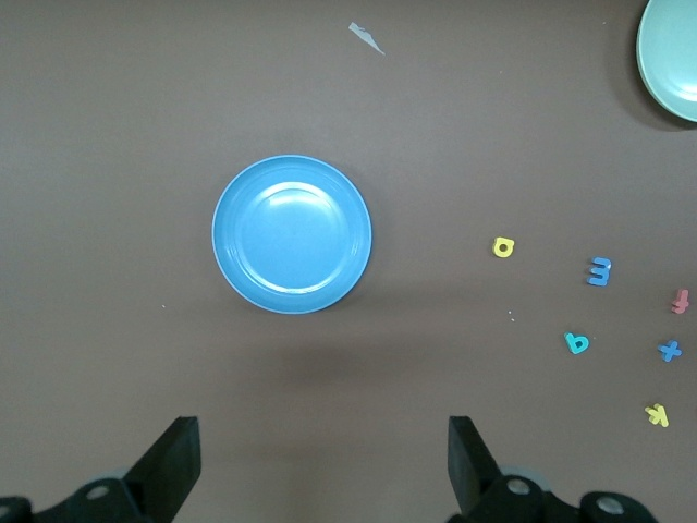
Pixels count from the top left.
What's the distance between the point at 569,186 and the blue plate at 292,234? Best guess: 36.2 cm.
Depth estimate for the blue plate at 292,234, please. Around 53.8 cm.
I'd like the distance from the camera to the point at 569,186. The camera is 54.3 cm from the point at 569,186.
